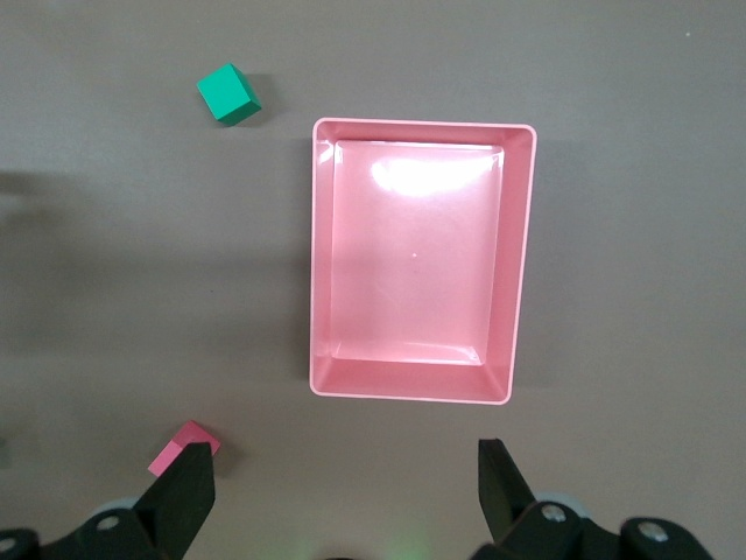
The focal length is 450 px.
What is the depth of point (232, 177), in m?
0.60
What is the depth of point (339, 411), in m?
0.66
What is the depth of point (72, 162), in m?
0.60
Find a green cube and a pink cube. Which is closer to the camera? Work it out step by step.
Green cube: at (227, 95), depth: about 52.6 cm
Pink cube: at (192, 433), depth: about 65.3 cm
Comparison: 52.6 < 65.3
Closer: green cube
